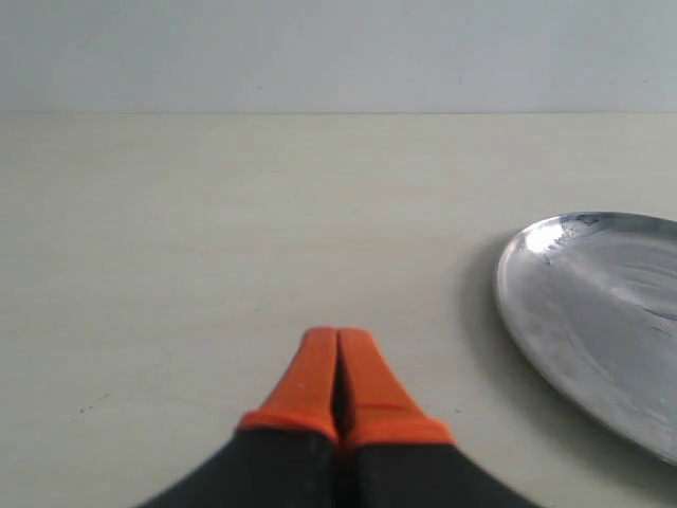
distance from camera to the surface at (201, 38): 23 inches
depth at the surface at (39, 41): 23 inches
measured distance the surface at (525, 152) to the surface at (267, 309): 15 inches
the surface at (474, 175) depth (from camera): 21 inches
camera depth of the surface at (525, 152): 23 inches
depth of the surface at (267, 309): 15 inches
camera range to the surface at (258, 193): 20 inches
